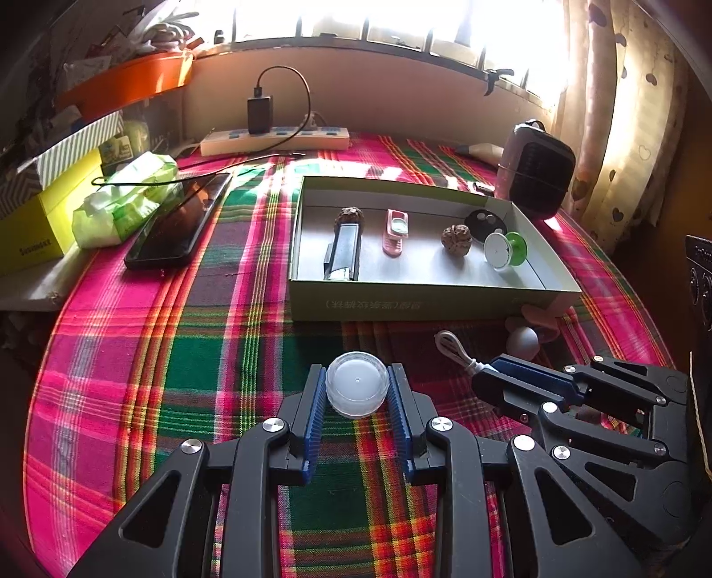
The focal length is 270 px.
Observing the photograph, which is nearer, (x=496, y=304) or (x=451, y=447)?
(x=451, y=447)

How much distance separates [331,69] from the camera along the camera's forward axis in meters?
0.412

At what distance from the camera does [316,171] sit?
0.326 m

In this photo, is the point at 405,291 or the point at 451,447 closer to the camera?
the point at 451,447

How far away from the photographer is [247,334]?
0.162 m

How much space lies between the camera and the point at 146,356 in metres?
0.139

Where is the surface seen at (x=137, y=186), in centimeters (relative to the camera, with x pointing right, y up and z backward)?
(-23.6, 12.5, -20.6)

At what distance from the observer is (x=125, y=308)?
15.8 centimetres

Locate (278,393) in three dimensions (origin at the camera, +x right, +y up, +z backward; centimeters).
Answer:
(-4.2, -5.0, -14.1)

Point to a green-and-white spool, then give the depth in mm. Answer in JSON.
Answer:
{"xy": [505, 250], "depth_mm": 216}

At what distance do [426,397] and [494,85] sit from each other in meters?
0.701

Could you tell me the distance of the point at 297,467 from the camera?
0.065 metres

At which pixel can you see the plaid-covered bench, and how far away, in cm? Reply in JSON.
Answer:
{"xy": [187, 355], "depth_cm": 14.6}

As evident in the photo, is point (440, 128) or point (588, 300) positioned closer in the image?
point (588, 300)

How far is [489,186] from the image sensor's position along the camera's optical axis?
373 mm

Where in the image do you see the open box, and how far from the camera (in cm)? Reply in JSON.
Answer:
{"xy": [426, 303], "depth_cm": 16.8}

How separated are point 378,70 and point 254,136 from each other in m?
0.308

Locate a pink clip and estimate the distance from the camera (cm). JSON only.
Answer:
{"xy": [395, 234], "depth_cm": 21.3}

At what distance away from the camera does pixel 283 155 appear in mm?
349

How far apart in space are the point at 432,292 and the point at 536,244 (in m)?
0.172

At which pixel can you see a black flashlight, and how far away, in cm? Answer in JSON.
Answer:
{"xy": [343, 253], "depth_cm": 17.8}

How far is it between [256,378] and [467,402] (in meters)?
0.126

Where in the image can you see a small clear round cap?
[357, 388]
